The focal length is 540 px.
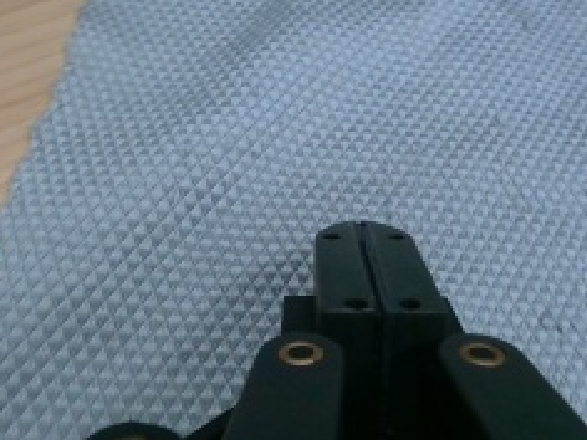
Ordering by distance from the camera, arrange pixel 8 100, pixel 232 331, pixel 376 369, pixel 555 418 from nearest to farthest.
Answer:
1. pixel 555 418
2. pixel 376 369
3. pixel 232 331
4. pixel 8 100

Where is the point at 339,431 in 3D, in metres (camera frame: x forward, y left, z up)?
(0.059, -0.005, -0.024)

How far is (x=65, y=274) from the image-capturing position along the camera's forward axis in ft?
0.393

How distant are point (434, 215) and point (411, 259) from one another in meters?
0.051

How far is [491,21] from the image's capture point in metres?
0.167

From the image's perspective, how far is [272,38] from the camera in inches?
6.04

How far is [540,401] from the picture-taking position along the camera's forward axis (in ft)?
0.197

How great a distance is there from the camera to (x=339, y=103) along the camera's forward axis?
0.488ft

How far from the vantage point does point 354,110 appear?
0.148 m

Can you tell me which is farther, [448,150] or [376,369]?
[448,150]

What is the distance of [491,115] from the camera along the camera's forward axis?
0.152 meters

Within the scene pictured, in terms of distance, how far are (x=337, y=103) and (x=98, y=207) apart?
2.67 inches

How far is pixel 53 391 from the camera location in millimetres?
109

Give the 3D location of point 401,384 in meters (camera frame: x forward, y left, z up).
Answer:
(0.076, -0.016, -0.024)

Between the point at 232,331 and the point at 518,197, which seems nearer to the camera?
the point at 232,331

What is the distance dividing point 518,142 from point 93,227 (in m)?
0.113

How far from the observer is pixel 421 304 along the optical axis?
77 millimetres

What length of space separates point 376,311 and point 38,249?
8.3cm

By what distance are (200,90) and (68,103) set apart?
0.111 ft

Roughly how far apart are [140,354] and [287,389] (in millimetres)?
60

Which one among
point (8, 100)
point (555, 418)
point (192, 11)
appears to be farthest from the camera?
point (192, 11)

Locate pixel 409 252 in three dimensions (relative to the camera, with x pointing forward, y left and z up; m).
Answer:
(0.092, -0.020, -0.006)
